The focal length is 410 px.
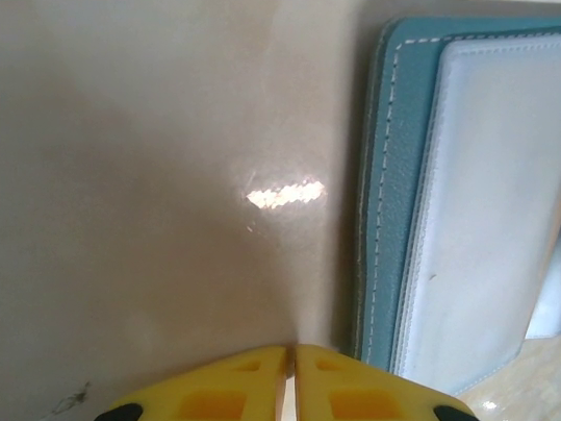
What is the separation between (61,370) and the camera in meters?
0.07

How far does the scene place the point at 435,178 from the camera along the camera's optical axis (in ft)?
0.25

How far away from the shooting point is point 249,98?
0.06 metres

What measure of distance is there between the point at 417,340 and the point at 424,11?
2.74 inches

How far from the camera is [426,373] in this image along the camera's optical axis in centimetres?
10.4

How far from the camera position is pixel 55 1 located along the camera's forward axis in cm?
4.7

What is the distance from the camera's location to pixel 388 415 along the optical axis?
0.215 feet

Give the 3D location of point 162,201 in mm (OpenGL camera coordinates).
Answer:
(-18, 1, -63)

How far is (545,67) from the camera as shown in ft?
0.26

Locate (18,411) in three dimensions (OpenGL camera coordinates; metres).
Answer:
(-0.043, -0.032, -0.066)

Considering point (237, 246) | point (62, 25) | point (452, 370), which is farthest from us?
point (452, 370)

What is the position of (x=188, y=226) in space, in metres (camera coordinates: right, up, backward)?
(-0.015, -0.003, -0.067)

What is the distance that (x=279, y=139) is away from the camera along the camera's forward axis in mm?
68

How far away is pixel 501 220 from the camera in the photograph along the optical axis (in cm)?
9.3

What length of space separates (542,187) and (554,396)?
0.543ft

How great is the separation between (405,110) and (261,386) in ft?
0.17

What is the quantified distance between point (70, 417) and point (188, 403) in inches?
0.89

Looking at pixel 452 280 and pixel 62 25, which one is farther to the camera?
pixel 452 280

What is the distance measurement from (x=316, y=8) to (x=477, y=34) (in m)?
0.03

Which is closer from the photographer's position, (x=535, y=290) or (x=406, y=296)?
(x=406, y=296)

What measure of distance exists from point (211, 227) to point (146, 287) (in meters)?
0.01

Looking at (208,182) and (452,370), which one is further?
(452,370)

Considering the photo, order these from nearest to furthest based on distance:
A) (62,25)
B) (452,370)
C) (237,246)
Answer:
(62,25) → (237,246) → (452,370)
